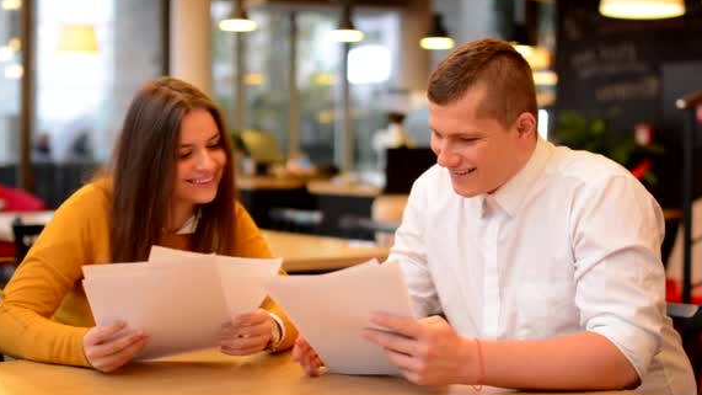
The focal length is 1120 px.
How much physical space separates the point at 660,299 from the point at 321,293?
0.60m

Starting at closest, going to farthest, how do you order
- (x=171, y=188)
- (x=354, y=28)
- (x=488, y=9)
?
(x=171, y=188)
(x=354, y=28)
(x=488, y=9)

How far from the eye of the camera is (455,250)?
7.22ft

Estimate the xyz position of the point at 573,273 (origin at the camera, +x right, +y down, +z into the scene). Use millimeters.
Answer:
(405, 139, 2043)

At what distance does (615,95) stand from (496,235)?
7497 mm

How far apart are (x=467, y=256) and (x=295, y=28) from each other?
452 inches

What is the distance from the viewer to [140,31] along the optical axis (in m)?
10.3

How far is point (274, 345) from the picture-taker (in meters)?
2.24

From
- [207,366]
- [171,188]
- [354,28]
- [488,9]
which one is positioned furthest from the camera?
[488,9]

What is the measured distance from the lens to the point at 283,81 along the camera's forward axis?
1343cm

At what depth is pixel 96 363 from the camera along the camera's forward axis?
2.01 metres

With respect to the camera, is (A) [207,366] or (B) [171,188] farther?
(B) [171,188]

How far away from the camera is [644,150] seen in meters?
8.49

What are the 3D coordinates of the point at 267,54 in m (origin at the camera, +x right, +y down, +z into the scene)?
(-0.99, -1.68, 13.28)

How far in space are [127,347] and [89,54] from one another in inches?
297

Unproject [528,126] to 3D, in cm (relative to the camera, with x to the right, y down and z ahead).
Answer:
(33, -13, 207)

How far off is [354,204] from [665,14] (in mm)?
4805

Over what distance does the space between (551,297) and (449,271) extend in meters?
0.24

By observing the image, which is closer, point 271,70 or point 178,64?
point 178,64

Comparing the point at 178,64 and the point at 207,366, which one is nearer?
the point at 207,366

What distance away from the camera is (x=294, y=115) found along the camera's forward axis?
1353cm

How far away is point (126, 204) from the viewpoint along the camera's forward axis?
2466 mm

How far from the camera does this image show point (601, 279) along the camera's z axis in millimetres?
1922
